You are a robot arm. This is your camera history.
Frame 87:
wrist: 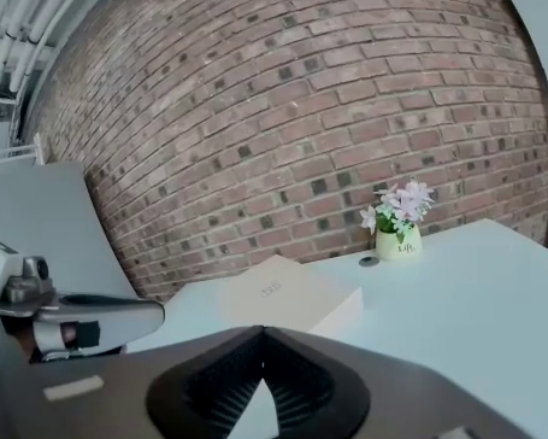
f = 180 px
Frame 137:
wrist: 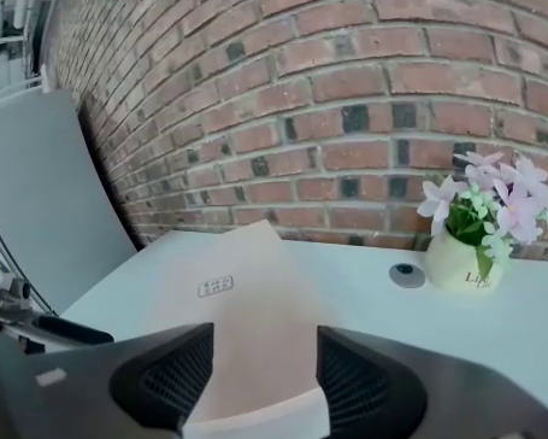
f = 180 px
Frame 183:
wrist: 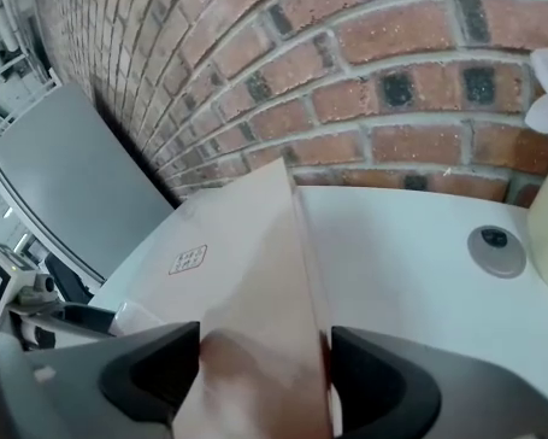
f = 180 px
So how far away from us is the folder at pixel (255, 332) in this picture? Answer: Roughly 0.079m.
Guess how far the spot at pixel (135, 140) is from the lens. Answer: About 0.703m.
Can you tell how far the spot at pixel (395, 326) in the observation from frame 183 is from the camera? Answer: About 0.103m.
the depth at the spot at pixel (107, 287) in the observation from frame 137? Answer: I'd say 0.368m.
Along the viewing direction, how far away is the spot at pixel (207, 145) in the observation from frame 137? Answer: I'd say 0.396m.
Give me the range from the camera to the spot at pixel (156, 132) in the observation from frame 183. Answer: Somewhere near 0.522m.
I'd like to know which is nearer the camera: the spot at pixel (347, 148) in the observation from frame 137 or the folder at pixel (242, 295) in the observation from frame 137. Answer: It's the folder at pixel (242, 295) in the observation from frame 137.
